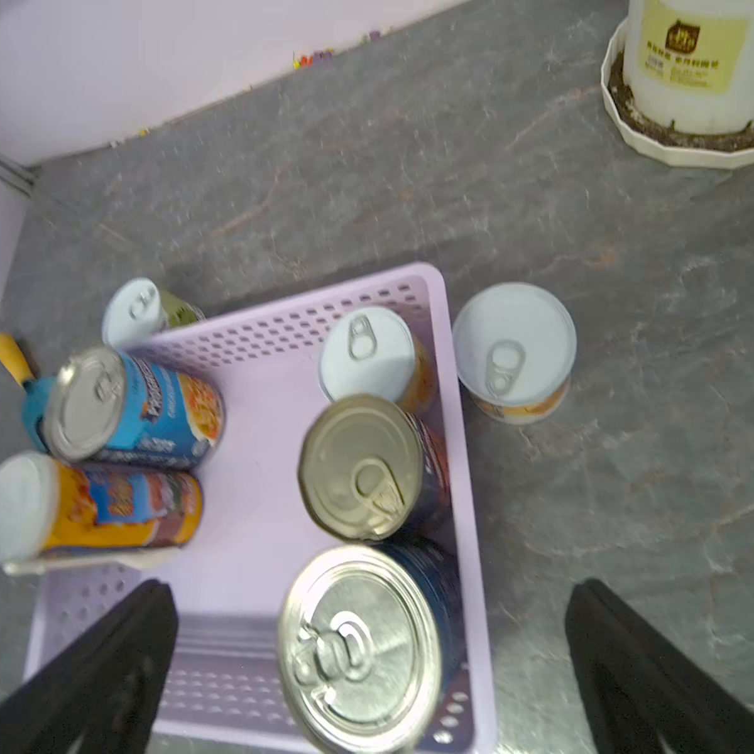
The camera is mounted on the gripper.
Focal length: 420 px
- Fingertips: closer than 0.5 meters to the blue Progresso can at pixel (134,412)? Answer yes or no.
- yes
- Estimate the distance from the fingertips to the white-topped can at pixel (511,331). Use m.
- 0.208 meters
- What is the projected distance from the fingertips to the basket at pixel (252,349) along the approach direction in m?
- 0.278 meters
- does the tool need to go right to center on the basket at pixel (252,349)
Answer yes or no.
- no
